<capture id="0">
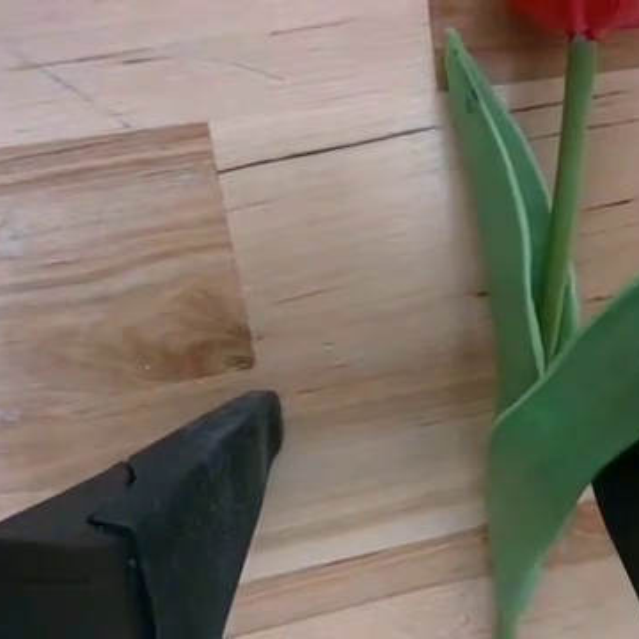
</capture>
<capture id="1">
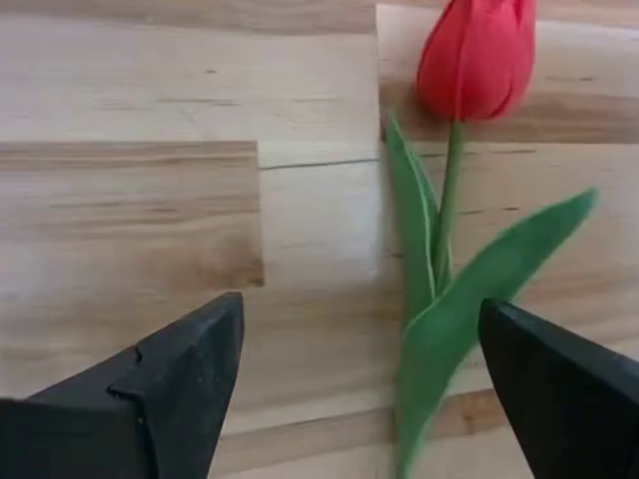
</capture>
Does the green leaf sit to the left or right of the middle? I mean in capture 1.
right
